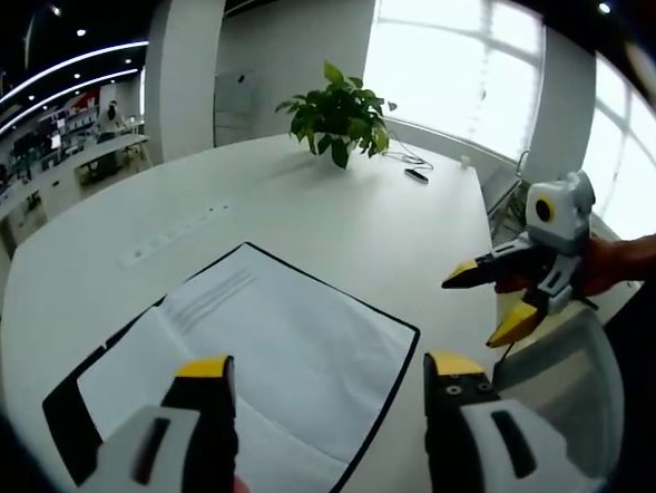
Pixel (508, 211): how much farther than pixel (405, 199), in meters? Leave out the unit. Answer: 1.04
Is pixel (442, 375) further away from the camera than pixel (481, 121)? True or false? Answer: false
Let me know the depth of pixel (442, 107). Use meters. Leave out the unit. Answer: 1.75
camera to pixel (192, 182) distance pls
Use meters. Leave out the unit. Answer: 0.61
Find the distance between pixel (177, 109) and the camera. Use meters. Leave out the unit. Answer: 1.86
